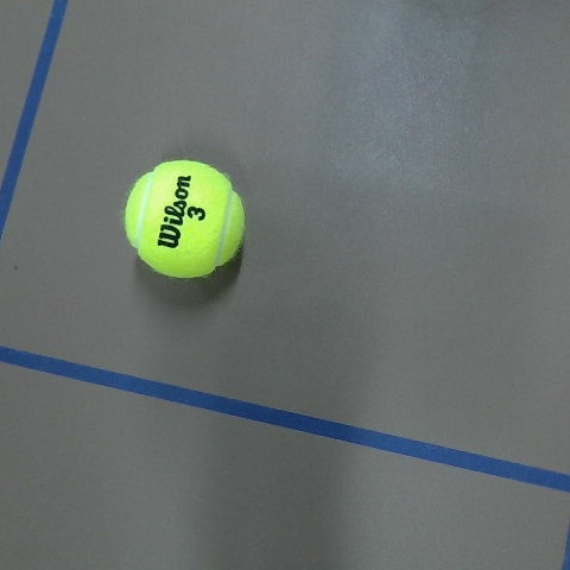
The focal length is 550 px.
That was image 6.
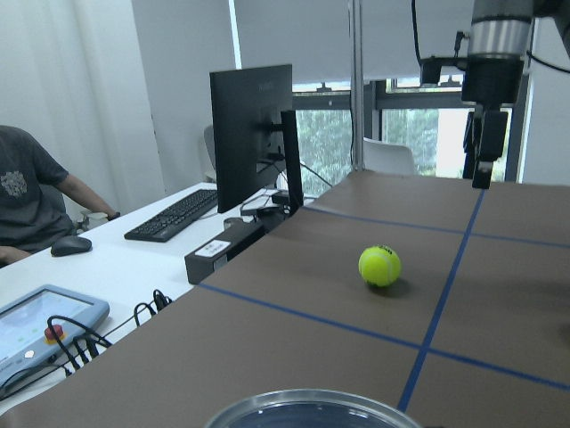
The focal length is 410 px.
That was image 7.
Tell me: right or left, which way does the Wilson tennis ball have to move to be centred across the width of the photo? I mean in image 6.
Right
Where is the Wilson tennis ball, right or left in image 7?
Right
